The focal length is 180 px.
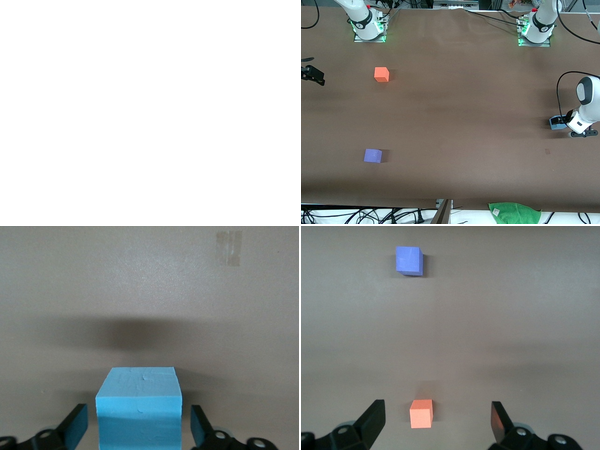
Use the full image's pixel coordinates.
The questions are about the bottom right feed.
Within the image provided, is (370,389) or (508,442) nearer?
(508,442)

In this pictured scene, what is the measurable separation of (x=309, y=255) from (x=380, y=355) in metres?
0.345

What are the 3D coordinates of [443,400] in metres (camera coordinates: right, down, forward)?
(-0.026, 0.205, 0.595)

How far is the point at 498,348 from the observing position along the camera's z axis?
56.3 cm

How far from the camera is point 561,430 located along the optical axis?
616mm

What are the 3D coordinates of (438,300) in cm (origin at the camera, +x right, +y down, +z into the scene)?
(-3.9, -11.2, 53.5)

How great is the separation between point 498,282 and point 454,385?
34.3 cm

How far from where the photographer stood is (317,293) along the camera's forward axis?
0.527m

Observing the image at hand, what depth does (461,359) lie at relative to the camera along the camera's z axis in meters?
0.569

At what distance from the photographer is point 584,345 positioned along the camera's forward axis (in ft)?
1.846

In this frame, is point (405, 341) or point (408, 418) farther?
point (408, 418)

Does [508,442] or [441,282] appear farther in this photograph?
[441,282]

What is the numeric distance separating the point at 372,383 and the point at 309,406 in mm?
232

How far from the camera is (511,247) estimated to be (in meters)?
0.509

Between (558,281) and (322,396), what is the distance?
2.702 ft

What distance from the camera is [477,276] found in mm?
523

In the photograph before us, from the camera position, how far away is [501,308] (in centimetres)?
54.0
